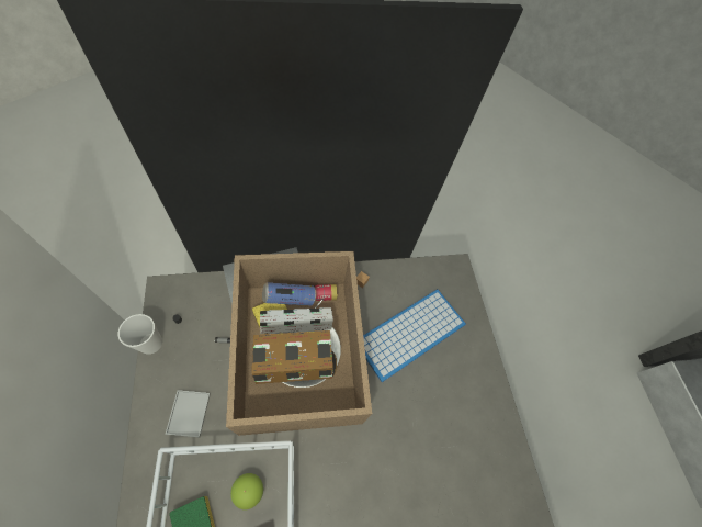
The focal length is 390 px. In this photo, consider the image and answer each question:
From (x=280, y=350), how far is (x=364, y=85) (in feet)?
2.32

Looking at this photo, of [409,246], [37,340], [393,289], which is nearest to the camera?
[37,340]

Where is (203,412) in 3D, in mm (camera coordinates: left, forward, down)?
(359, 958, 361)

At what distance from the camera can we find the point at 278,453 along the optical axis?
93.3 centimetres

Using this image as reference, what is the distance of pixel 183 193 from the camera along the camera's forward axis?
4.282 ft

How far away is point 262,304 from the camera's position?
1071 millimetres

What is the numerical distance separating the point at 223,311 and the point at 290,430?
0.37 metres

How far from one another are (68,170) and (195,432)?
1.84 metres

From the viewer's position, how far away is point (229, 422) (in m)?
0.80

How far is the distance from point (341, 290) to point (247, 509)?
1.904 ft

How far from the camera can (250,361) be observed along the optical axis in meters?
1.03

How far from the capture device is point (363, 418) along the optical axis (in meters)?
0.90

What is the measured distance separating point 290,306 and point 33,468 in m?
0.67

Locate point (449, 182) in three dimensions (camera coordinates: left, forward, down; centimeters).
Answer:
(-57.4, 230.6, -47.2)

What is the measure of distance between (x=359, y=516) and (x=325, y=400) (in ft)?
0.86

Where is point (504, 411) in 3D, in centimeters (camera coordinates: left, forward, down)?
(-40.1, 103.3, 38.7)

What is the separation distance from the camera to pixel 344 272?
109.9 cm

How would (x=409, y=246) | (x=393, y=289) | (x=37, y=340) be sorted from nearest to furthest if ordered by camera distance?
(x=37, y=340) < (x=393, y=289) < (x=409, y=246)

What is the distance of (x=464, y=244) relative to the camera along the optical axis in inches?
82.84

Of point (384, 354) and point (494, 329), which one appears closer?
point (384, 354)

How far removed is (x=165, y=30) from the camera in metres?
0.85

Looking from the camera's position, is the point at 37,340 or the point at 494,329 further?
the point at 494,329

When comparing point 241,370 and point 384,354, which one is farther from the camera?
point 384,354
